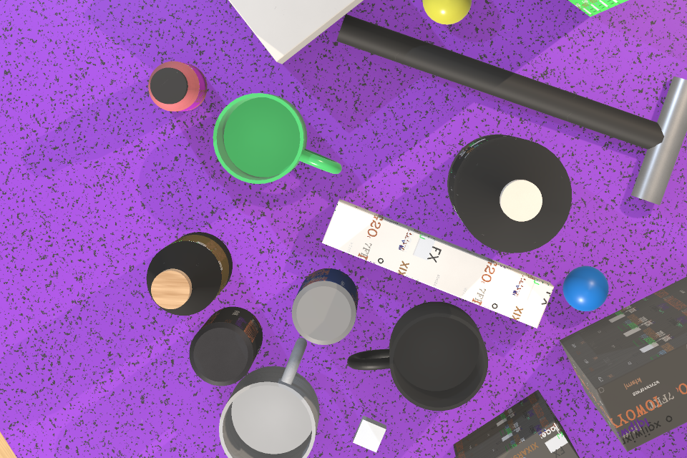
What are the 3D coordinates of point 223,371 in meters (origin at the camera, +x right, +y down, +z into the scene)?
(-0.099, 0.117, 1.601)

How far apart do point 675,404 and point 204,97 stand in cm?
52.5

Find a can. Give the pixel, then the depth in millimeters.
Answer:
(226, 346), 1599 millimeters

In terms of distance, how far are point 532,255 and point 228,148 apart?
0.285 metres

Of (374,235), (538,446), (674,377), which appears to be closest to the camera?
(674,377)

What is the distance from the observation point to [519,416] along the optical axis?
1664mm

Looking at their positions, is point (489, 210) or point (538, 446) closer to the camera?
point (489, 210)

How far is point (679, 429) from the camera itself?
1.730m

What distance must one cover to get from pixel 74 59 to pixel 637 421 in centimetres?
61.3

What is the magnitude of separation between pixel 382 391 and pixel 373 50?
303 mm

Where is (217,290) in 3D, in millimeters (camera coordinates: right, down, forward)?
(-103, 50, 1594)

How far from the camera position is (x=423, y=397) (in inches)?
66.03

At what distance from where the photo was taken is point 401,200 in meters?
1.723

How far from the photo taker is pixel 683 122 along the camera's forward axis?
1689 millimetres

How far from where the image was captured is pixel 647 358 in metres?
1.441

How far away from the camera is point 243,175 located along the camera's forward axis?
167.2cm

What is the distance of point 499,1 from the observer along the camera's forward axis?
5.610 ft

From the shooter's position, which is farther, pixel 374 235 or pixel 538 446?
pixel 374 235
